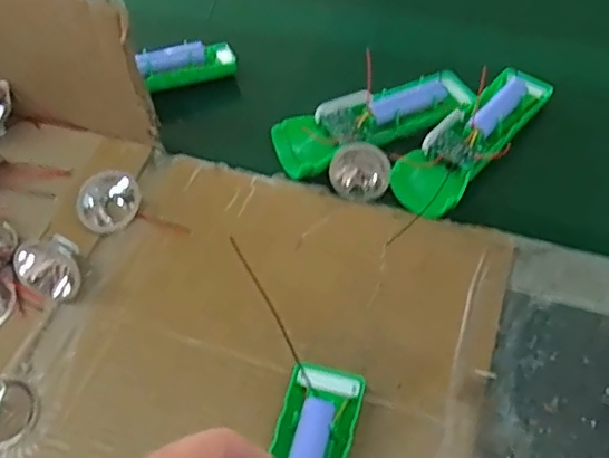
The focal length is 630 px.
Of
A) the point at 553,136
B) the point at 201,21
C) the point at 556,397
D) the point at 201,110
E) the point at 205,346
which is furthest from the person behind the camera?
the point at 201,21

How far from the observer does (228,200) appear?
446 mm

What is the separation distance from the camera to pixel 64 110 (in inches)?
18.28

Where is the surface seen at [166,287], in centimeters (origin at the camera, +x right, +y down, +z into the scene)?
(-9.0, 3.8, 41.2)

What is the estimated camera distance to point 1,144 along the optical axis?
477 millimetres

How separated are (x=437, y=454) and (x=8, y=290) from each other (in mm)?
283

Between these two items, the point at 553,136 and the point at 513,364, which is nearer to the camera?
the point at 513,364

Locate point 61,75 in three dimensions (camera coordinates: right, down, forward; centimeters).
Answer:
(-16.7, -10.6, 43.4)

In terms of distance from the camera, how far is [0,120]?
1.536 ft

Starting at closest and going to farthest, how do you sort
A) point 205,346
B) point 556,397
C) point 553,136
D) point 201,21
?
point 556,397 < point 205,346 < point 553,136 < point 201,21

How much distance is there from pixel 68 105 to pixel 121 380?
0.204 meters

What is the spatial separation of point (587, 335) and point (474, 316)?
6.7 cm

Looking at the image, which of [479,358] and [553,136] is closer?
[479,358]

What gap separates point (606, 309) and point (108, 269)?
0.316 m

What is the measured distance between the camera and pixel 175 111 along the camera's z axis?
526mm

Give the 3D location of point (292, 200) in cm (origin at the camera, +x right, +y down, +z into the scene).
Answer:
(-0.8, -2.0, 44.5)

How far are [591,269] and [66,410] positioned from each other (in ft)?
1.086

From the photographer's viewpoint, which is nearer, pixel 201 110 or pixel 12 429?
pixel 12 429

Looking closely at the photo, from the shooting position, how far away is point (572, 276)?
0.393 meters

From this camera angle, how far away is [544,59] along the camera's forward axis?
0.621m

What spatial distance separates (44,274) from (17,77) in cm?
15.7

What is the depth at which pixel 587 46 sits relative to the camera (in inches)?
23.45

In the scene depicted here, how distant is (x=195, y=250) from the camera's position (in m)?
0.427
